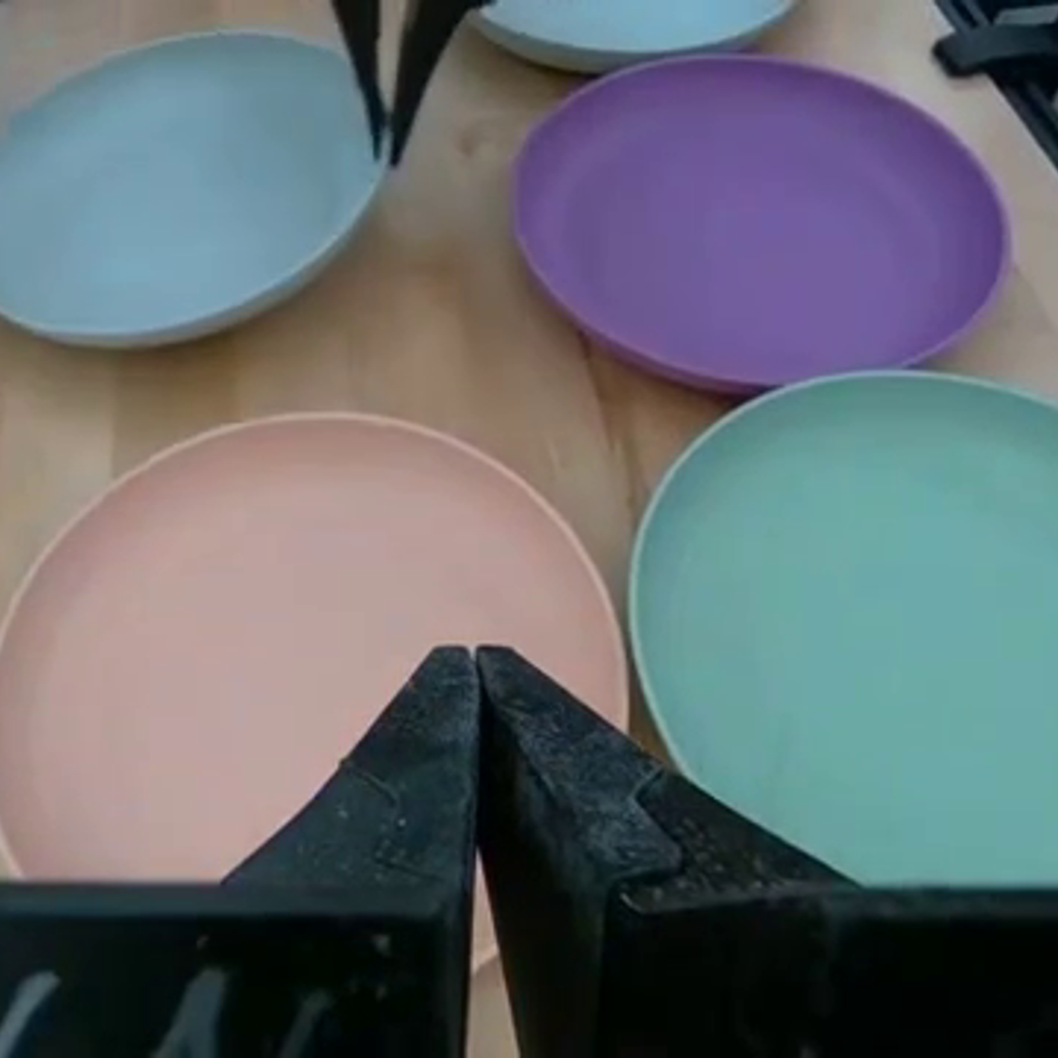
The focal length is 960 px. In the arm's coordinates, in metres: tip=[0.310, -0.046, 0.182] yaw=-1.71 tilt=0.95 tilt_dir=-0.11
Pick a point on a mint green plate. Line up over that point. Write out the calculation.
Mint green plate: pixel (983, 674)
Spot straight below the gripper: (459, 988)
Error right in the picture: about 0.170 m
Error up in the picture: about 0.089 m
Picture right, in the arm's axes = (cos(yaw), sin(yaw)) = (cos(-1.71), sin(-1.71)) = (-0.139, -0.990)
Picture up, in the arm's axes = (-sin(yaw), cos(yaw)) = (0.990, -0.139)
Move = error right * picture right + error up * picture up = 0.170 * (-0.139, -0.990) + 0.089 * (0.990, -0.139) = (0.064, -0.181) m
Goal = tip + move = (0.310, -0.046) + (0.064, -0.181) = (0.374, -0.227) m
Length of the move = sqrt(0.064^2 + (-0.181)^2) = 0.192 m
Lined up already (within 0.02 m)? 0.192 >= 0.02, so no
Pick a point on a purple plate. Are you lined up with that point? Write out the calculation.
Purple plate: pixel (759, 216)
Spot straight below the gripper: (459, 988)
Error right in the picture: about 0.142 m
Error up in the picture: about 0.302 m
Picture right, in the arm's axes = (cos(yaw), sin(yaw)) = (cos(-1.71), sin(-1.71)) = (-0.139, -0.990)
Picture up, in the arm's axes = (-sin(yaw), cos(yaw)) = (0.990, -0.139)
Move = error right * picture right + error up * picture up = 0.142 * (-0.139, -0.990) + 0.302 * (0.990, -0.139) = (0.279, -0.183) m
Goal = tip + move = (0.310, -0.046) + (0.279, -0.183) = (0.589, -0.229) m
Length of the move = sqrt(0.279^2 + (-0.183)^2) = 0.334 m
Lined up (within 0.02 m)? 0.334 >= 0.02, so no
